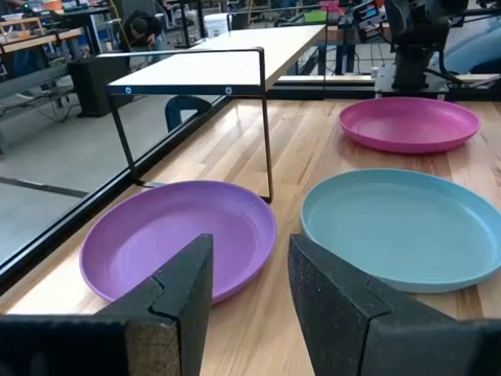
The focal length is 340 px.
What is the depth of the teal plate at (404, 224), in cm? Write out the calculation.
Physical span ≈ 18.6 cm
Edges: (320, 183), (496, 271)
Span in the image = √((496 − 320)² + (271 − 183)²) = 197 px
Depth = focal length × physical span / span in the image = 340 × 18.6 / 197 = 32.1 cm
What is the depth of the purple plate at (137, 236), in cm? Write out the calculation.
Physical span ≈ 19.2 cm
Edges: (86, 240), (275, 241)
Span in the image = √((275 − 86)² + (241 − 240)²) = 189 px
Depth = focal length × physical span / span in the image = 340 × 19.2 / 189 = 34.5 cm
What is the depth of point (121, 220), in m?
0.385
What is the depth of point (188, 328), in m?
0.065
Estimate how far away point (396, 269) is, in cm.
29.6
